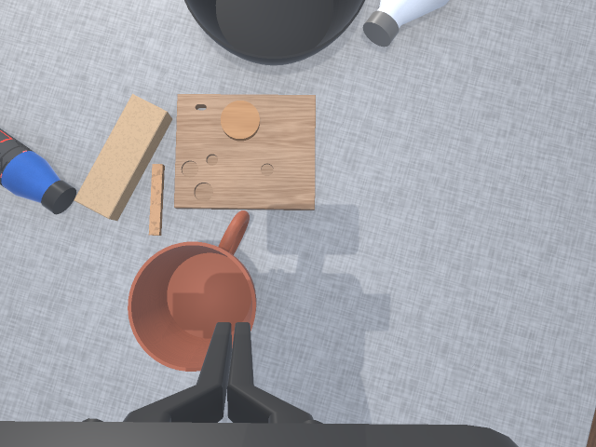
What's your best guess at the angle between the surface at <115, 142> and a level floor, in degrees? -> 0
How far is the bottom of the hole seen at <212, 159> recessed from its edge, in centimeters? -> 0.6
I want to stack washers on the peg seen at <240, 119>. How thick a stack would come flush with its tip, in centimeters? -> 0.8
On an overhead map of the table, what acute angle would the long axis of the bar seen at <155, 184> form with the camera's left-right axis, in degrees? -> 89
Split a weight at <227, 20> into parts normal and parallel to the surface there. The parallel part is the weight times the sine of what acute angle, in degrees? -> 0
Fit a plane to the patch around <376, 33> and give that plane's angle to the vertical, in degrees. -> 0
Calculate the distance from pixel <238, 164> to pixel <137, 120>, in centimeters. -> 10.3
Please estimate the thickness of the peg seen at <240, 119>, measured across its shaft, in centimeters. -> 3.7
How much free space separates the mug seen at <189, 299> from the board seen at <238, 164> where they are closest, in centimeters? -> 2.2
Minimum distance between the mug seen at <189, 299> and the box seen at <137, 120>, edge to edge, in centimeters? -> 7.1
